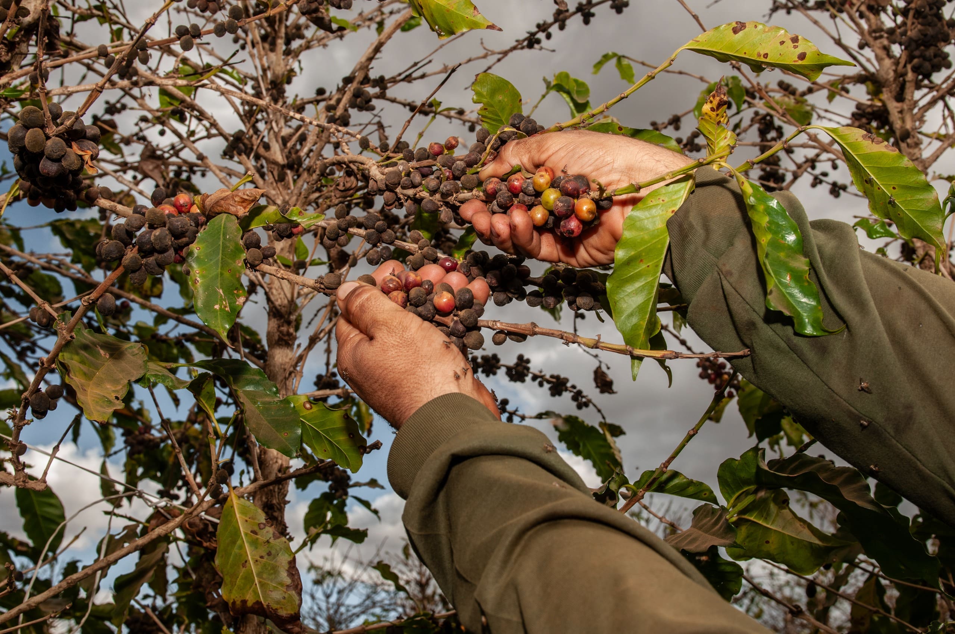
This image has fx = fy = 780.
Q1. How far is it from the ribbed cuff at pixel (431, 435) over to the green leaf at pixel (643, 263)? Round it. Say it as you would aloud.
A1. Twenty centimetres

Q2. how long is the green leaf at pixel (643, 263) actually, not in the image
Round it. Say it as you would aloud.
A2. Fifteen centimetres

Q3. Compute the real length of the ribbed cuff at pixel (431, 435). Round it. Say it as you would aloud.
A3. Eight centimetres

